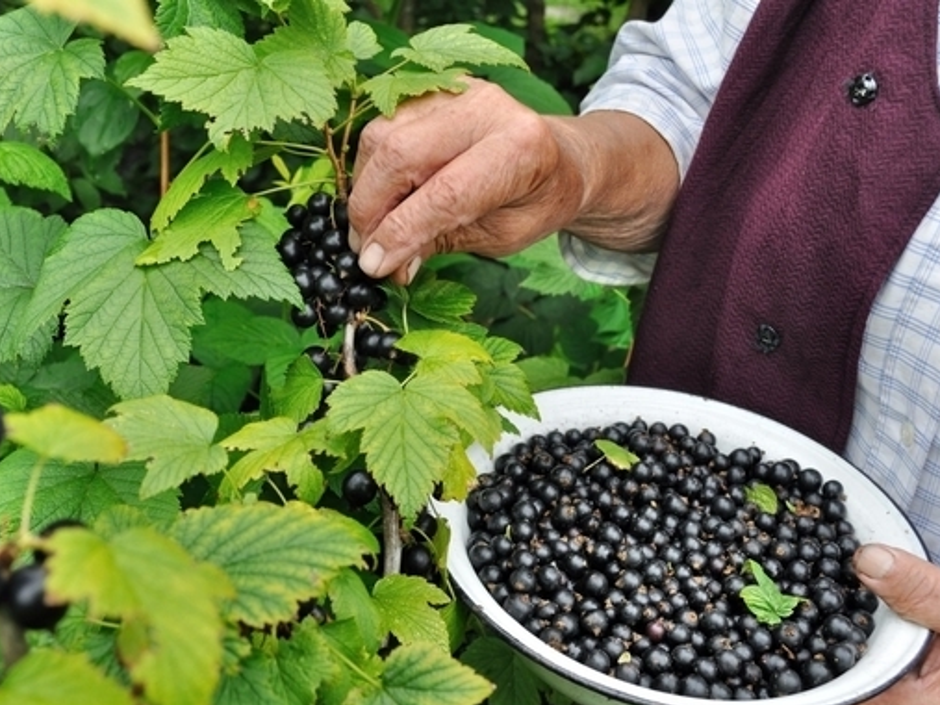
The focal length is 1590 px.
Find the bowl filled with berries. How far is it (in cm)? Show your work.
Position in the image: (681, 561)
Edges: (436, 501), (929, 639)
Apparent size = sqrt((929 - 436)**2 + (639 - 501)**2) = 512 px
Real size ~ 25.2 cm
Distance = focal length * real size / apparent size = 1590 * 25.2 / 512 = 78.3 cm
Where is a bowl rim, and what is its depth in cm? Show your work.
Position in the image: (629, 689)
Edges: (432, 503), (907, 670)
Apparent size = sqrt((907 - 432)**2 + (670 - 503)**2) = 504 px
Real size ~ 22.0 cm
Distance = focal length * real size / apparent size = 1590 * 22.0 / 504 = 69.4 cm
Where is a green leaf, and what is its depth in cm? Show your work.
Position in the image: (151, 609)
Edges: (84, 529), (214, 691)
Apparent size = sqrt((214 - 84)**2 + (691 - 529)**2) = 208 px
Real size ~ 6.4 cm
Distance = focal length * real size / apparent size = 1590 * 6.4 / 208 = 48.9 cm
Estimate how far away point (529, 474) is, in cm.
82.4
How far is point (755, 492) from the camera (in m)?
0.831
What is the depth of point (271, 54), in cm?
73.7
